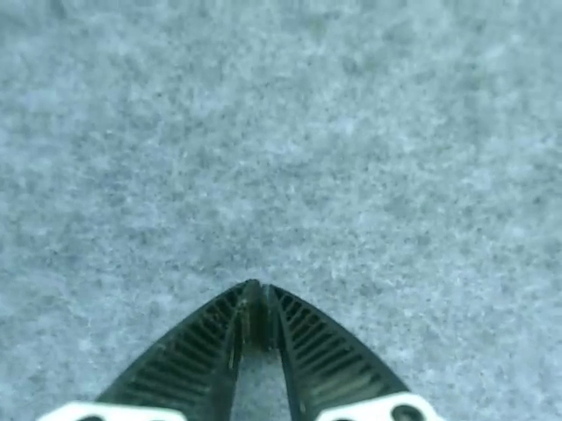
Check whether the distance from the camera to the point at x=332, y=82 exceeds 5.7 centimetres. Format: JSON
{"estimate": true}
